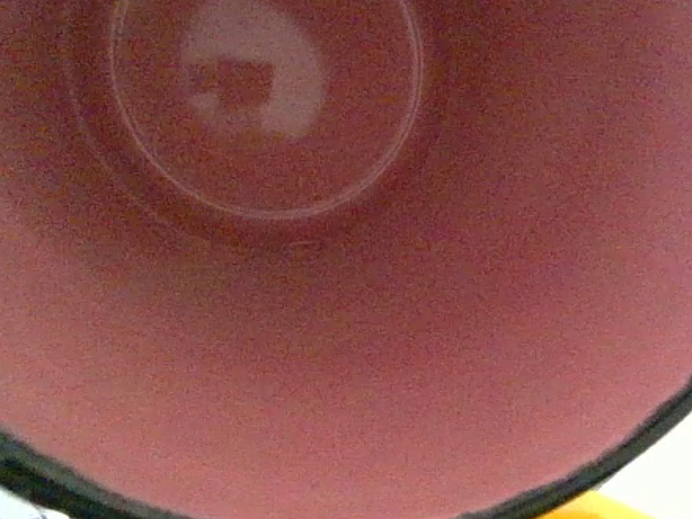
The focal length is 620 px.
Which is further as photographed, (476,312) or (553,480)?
(476,312)

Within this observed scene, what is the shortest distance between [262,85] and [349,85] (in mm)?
20

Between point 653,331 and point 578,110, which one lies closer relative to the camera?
point 653,331

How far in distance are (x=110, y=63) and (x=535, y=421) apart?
0.117m

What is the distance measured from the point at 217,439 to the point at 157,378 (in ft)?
0.037

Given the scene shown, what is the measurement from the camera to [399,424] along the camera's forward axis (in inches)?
2.53

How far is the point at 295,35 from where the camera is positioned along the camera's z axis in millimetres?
142

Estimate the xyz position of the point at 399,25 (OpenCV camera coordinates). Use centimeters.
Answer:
(1.2, -5.2, 13.5)

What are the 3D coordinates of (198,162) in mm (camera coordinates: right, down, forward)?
(-34, -22, 145)

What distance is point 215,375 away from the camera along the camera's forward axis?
0.238ft

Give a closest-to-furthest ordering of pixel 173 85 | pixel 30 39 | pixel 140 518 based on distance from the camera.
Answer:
1. pixel 140 518
2. pixel 30 39
3. pixel 173 85

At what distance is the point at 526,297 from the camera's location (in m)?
0.075

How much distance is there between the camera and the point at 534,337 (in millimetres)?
69

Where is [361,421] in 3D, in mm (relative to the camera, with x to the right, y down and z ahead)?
(2, 17, 66)

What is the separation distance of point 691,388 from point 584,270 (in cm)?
2.1

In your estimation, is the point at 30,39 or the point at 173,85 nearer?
the point at 30,39

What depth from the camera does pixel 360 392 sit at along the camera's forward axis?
0.071m

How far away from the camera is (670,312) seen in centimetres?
5.9

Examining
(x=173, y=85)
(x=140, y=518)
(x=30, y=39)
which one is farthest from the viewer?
(x=173, y=85)

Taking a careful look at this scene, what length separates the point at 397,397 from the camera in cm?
6.9

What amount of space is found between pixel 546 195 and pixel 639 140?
1.6 centimetres

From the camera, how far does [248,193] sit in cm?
14.6

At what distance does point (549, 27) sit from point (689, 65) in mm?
27
